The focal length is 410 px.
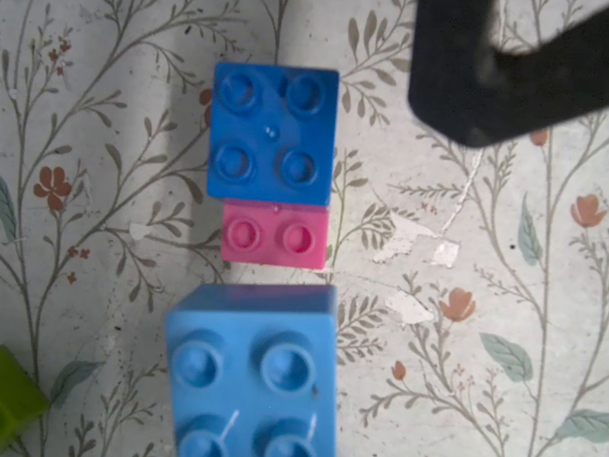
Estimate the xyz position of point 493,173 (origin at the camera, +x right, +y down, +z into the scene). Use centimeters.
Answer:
(7.1, -1.9, 15.8)

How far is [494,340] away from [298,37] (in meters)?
0.132

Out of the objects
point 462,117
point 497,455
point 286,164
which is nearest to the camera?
point 462,117

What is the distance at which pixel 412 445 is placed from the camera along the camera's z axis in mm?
155

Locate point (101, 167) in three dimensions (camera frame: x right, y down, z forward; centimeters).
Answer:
(-8.1, -2.2, 16.6)

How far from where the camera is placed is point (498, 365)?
0.155 metres

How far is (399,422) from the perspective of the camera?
0.511 ft

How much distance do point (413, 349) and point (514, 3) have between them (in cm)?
12.6

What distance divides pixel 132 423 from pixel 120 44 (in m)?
0.142

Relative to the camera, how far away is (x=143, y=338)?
0.162m

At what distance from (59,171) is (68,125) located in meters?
0.018

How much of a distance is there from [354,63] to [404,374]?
11.4cm

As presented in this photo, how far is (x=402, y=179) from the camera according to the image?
159 millimetres

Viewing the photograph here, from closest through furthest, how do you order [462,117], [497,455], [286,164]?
[462,117] → [286,164] → [497,455]

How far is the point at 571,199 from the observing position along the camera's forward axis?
0.156 metres

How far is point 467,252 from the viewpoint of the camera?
0.157 meters

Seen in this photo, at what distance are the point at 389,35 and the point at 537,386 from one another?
0.448 feet

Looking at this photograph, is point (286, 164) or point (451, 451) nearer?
point (286, 164)

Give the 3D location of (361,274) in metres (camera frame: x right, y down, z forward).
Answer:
(0.022, 0.017, 0.159)

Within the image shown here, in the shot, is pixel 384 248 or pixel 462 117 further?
pixel 384 248

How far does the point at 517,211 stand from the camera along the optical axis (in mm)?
157

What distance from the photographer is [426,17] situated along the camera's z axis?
0.190 ft

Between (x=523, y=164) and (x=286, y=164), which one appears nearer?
(x=286, y=164)
